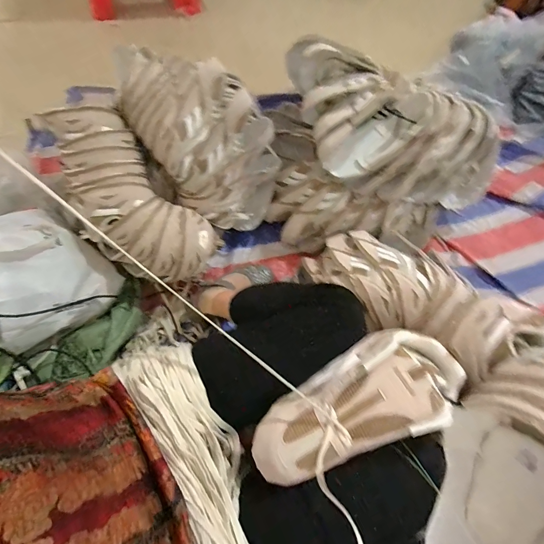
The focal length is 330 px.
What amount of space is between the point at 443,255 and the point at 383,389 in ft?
1.963

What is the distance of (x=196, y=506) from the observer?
33.7 cm

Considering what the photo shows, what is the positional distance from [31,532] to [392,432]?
321mm

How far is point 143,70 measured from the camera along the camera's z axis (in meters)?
0.669

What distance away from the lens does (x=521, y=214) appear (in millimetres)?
908

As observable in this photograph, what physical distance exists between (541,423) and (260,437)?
11.51 inches

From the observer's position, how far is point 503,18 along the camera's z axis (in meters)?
1.036

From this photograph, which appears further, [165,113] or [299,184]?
[299,184]

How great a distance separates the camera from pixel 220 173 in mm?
679

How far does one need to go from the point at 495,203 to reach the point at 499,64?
447 mm

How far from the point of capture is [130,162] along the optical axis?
2.235ft

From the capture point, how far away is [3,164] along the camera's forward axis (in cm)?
70.5

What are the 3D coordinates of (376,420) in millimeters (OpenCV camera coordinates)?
(113, 162, 361)

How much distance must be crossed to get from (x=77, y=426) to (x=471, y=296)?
0.529 m

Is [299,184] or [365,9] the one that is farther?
[365,9]

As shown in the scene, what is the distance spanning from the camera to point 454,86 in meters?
0.942

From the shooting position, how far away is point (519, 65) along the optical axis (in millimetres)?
1020

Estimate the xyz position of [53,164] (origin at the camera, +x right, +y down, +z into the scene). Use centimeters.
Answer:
(-57.4, -28.3, 85.5)

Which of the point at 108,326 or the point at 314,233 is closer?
the point at 108,326

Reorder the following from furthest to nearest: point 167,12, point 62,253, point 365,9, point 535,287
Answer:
1. point 365,9
2. point 167,12
3. point 535,287
4. point 62,253

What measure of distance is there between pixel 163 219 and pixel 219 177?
0.144 meters

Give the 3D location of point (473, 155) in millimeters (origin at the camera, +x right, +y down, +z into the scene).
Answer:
(420, -245, 702)

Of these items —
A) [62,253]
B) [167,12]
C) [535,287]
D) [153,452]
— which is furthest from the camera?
[167,12]
